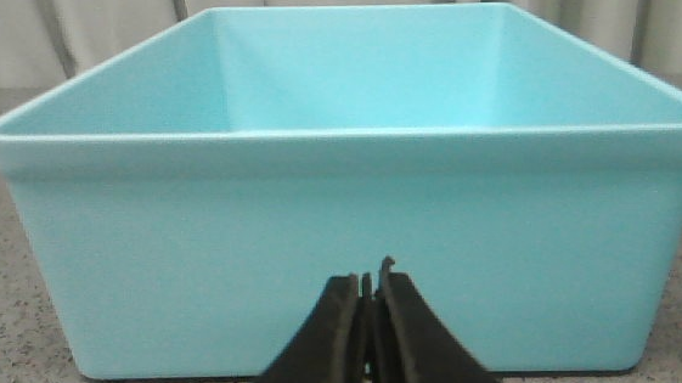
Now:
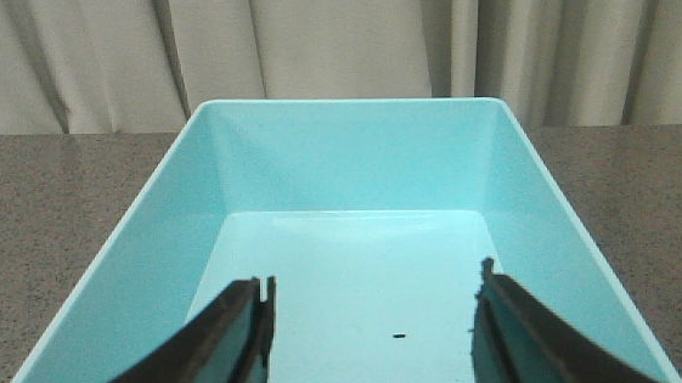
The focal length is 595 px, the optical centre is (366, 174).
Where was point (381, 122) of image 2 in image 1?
[385, 28]
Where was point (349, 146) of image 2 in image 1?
[353, 56]
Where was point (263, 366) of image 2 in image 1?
on the gripper
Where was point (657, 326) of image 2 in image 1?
hidden
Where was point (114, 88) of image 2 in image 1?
[121, 35]
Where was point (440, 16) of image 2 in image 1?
out of view
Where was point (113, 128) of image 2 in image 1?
hidden
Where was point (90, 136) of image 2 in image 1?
hidden
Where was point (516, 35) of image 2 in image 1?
out of view
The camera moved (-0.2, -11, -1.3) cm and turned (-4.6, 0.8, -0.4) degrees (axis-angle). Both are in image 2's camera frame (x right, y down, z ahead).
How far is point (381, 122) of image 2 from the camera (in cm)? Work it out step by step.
Same point in image 1: (385, 28)
Lens distortion: small
With the camera's turn undone = (385, 28) rotated by (4.6, -0.8, 0.4) degrees = (378, -24)
Disparity in y = -24 - 122 = -146 px
Pixels from centre = -24 - 174 = -198 px
Depth = (focal length × move down - pixels from centre × move ahead) / disparity = (595 × (-11) - (-198) × (-1.3)) / (-146) = (-6545 - 257.4) / (-146) = -6802.4 / (-146) = 46.6 cm
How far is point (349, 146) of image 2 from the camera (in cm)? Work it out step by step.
Same point in image 1: (353, 56)
Lens distortion: small
With the camera's turn undone = (353, 56) rotated by (4.6, -0.8, 0.4) degrees = (345, 5)
Disparity in y = 5 - 146 = -141 px
Pixels from centre = 5 - 174 = -169 px
Depth = (focal length × move down - pixels from centre × move ahead) / disparity = (595 × (-11) - (-169) × (-1.3)) / (-141) = (-6545 - 219.7) / (-141) = -6764.7 / (-141) = 48.0 cm
